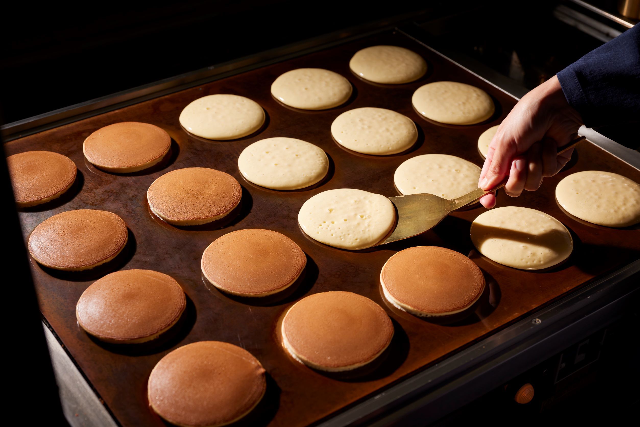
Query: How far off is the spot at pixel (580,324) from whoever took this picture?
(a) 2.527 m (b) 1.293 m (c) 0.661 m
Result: c
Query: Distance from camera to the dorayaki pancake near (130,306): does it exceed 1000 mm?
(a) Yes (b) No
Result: b
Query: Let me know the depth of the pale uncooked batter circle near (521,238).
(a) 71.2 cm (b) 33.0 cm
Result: a
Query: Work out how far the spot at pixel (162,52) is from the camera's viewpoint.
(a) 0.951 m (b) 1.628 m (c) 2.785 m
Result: a
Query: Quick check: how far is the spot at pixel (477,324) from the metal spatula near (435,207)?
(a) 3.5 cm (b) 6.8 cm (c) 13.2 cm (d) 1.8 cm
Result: c
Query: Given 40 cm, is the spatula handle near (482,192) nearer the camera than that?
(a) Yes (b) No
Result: b
